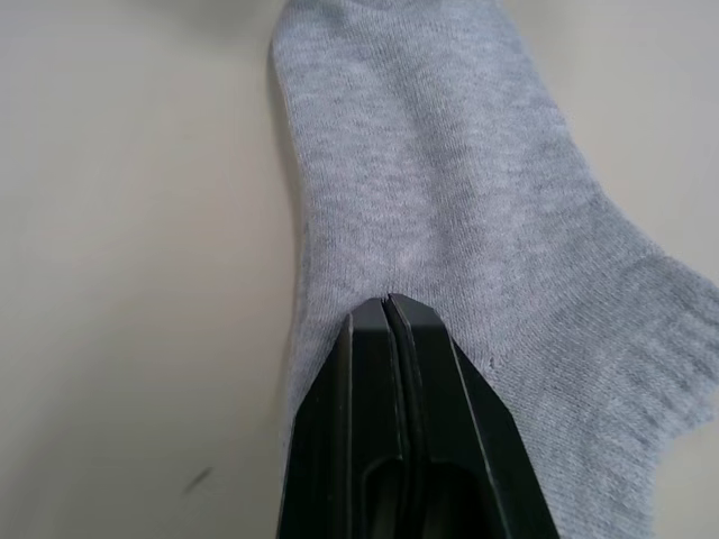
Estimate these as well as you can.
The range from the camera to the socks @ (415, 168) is 11.2 cm.
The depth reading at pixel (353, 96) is 12.1 cm.
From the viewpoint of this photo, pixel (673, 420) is 8.0 cm away.
